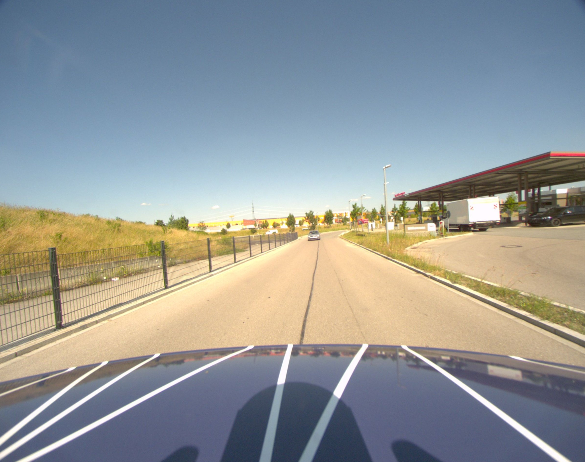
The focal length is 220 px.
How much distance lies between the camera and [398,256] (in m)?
10.7

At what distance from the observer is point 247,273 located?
9061 millimetres

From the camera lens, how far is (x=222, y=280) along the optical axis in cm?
789

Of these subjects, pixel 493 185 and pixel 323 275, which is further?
pixel 493 185

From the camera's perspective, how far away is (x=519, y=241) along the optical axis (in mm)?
13304

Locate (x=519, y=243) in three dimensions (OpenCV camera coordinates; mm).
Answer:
(12940, 750, 12745)

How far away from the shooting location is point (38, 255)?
10.9 m

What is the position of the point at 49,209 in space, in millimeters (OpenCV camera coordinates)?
(-23743, -2089, 21464)

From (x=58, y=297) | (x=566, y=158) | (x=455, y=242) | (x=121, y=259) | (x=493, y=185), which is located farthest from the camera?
(x=493, y=185)

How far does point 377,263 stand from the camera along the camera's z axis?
1013cm

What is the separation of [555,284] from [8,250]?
20.6 metres

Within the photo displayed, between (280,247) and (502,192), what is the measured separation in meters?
39.2

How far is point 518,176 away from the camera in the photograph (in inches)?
943

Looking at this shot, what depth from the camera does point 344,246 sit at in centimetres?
1998

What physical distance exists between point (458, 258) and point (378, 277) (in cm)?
559

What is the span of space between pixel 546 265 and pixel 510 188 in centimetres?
3671

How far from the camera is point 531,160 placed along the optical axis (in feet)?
64.8

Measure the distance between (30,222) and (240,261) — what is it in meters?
15.9

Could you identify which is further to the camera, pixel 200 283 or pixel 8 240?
pixel 8 240

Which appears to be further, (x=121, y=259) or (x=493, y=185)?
(x=493, y=185)

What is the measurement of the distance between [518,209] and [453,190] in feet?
46.4

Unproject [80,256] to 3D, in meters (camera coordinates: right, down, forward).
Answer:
(-12.26, 1.49, 12.67)

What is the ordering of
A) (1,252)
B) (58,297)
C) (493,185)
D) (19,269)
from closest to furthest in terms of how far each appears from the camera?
(58,297) < (19,269) < (1,252) < (493,185)
